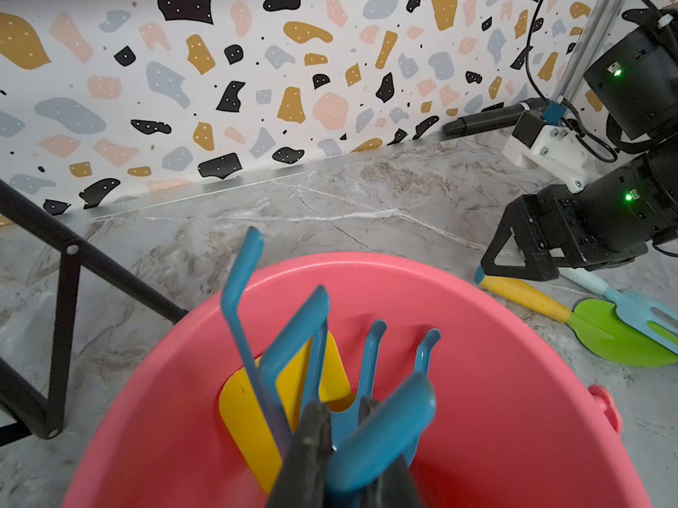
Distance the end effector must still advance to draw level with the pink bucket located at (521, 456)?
Something like 5.3 cm.
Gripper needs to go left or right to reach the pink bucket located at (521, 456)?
Right, judging by the image.
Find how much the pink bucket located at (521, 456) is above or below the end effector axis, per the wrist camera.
Roughly 10.1 cm down.
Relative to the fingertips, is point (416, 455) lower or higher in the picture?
Point (416, 455) is lower in the picture.
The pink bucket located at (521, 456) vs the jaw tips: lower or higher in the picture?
The pink bucket located at (521, 456) is lower in the picture.
